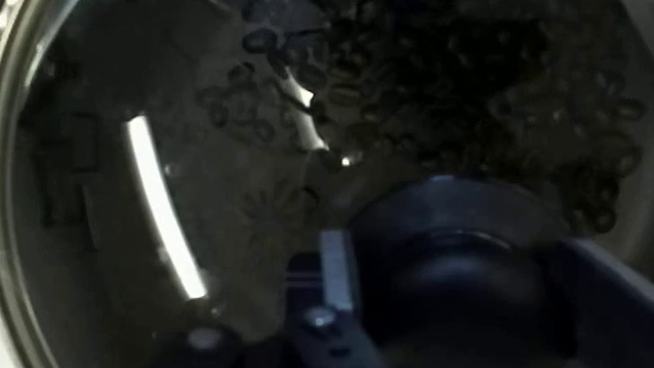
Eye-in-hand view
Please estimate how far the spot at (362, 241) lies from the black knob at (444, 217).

0.019 m

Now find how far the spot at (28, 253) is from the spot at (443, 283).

0.117 m

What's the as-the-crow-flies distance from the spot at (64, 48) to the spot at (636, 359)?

0.152 m

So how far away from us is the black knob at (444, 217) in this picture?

0.163 m

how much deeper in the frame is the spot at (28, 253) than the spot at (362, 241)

0.037 m

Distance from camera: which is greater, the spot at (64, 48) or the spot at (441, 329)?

The spot at (64, 48)

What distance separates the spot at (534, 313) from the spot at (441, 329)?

0.019 m

